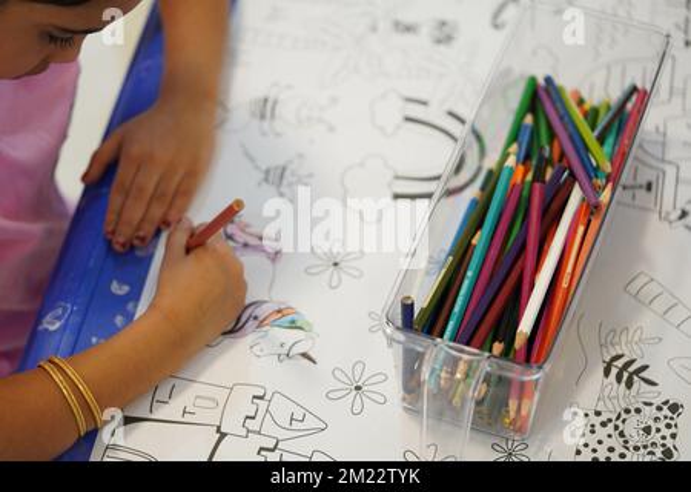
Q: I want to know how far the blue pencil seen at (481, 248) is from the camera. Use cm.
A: Roughly 87.0 centimeters.
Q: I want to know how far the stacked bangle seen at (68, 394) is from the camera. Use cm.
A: Roughly 84.1 centimeters.
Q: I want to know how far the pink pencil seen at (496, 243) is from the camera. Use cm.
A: Roughly 87.0 centimeters.
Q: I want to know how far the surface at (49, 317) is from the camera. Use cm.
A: Roughly 90.7 centimeters.
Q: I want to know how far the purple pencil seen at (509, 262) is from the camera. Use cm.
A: Roughly 85.9 centimeters.
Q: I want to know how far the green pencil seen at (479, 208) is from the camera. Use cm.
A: Roughly 89.4 centimeters.
